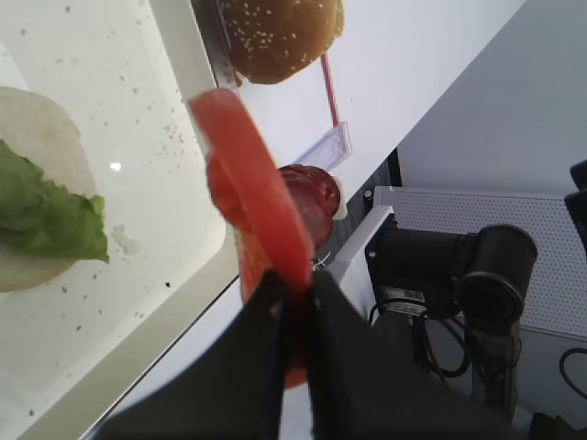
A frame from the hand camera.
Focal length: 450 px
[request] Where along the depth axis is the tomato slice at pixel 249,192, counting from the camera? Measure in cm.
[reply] 10.3 cm
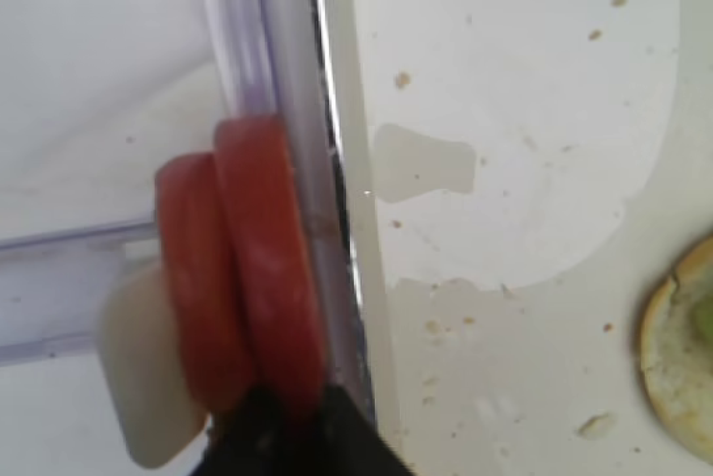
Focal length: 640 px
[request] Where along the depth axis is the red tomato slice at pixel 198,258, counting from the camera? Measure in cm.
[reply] 10.6 cm
